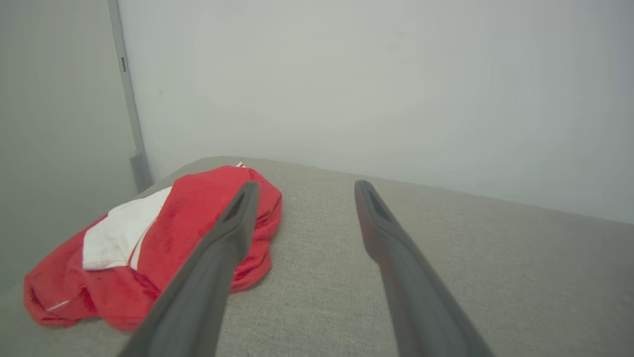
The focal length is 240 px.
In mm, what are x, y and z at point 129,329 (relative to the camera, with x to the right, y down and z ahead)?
(-157, 135, 197)

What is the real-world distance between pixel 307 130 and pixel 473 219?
43.8 centimetres

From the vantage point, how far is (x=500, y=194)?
64.6cm

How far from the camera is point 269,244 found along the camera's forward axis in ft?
0.97

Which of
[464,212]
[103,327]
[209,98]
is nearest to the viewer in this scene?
[103,327]

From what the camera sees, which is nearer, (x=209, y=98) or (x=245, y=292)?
(x=245, y=292)

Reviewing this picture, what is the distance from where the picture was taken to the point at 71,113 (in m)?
0.57

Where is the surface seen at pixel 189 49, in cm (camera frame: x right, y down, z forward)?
(-33.0, -31.9, 63.3)

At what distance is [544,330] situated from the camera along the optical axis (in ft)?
0.73

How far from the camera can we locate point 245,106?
2.202 ft

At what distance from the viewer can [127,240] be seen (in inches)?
9.35

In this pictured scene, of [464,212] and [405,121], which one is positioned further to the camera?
[405,121]

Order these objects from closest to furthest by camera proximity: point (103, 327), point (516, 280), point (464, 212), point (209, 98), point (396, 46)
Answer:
point (103, 327) → point (516, 280) → point (464, 212) → point (396, 46) → point (209, 98)

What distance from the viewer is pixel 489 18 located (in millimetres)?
499

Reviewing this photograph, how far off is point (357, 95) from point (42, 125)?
72.6 cm

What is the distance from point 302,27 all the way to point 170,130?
502 mm

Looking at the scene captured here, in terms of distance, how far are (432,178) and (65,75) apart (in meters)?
0.95

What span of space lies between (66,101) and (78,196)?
0.808ft

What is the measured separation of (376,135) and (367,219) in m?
0.58

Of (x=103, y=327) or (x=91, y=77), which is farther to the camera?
(x=91, y=77)

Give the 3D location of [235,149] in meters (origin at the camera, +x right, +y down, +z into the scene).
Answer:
(-0.239, -0.061, 0.731)

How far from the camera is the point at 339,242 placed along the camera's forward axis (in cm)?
30.6

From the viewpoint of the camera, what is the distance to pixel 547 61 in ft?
1.67
